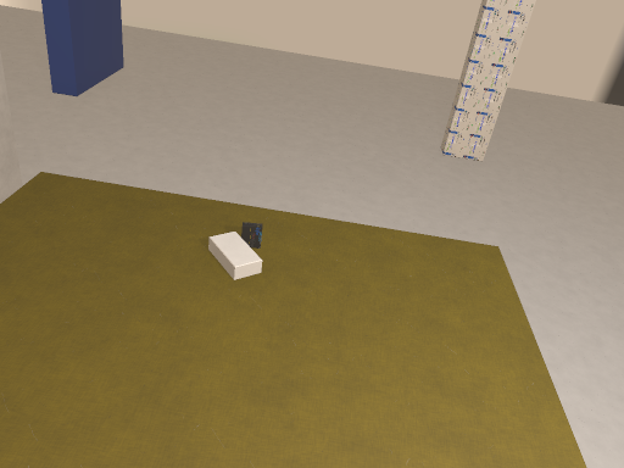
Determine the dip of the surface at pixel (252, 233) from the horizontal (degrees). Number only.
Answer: 89
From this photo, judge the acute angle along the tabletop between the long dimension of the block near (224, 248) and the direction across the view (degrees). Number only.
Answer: 56
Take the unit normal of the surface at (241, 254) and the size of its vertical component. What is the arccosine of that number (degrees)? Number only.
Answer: 0
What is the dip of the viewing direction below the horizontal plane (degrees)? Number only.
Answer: 31
